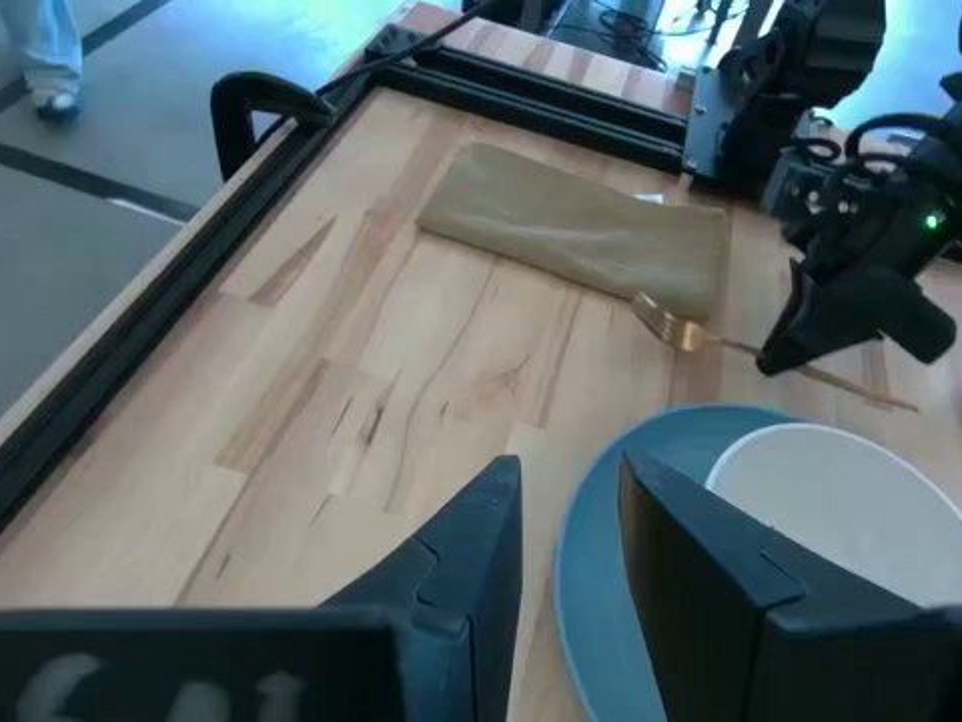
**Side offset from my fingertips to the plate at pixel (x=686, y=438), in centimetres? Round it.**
Right 10 centimetres.

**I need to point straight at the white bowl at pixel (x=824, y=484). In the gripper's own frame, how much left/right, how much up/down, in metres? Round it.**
Right 0.16 metres / down 0.12 metres.

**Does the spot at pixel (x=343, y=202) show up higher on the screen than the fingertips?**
Yes.

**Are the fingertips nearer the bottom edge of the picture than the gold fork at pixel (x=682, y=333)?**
Yes.

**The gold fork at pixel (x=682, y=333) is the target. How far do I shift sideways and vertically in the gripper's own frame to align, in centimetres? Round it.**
Right 12 centimetres / down 9 centimetres.

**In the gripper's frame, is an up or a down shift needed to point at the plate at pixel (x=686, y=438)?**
Down.

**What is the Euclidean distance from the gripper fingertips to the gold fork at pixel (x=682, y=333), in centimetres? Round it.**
40 centimetres.

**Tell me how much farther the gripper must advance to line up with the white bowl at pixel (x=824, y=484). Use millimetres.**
209 millimetres.

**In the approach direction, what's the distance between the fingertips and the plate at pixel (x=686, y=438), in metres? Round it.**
0.26 metres.

